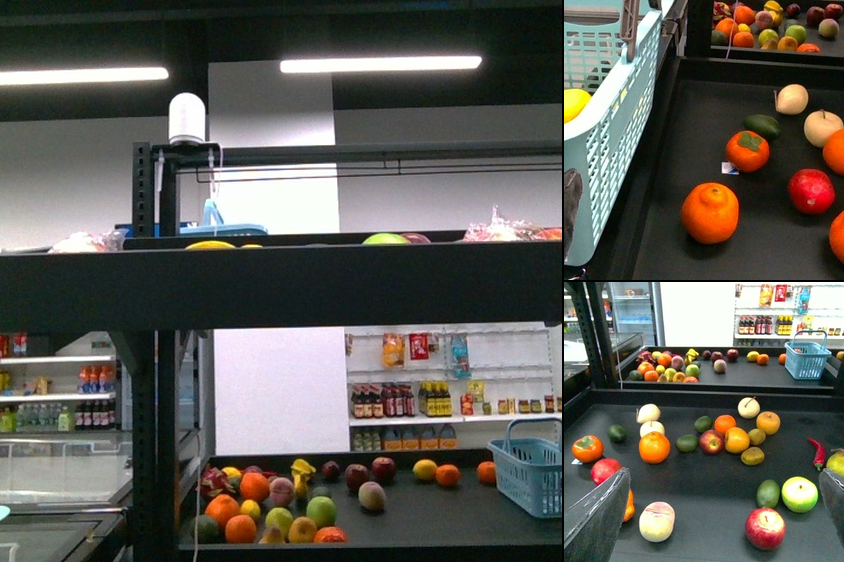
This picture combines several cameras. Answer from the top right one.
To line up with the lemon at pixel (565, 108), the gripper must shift left.
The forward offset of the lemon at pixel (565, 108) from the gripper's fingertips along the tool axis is 33.6 cm.
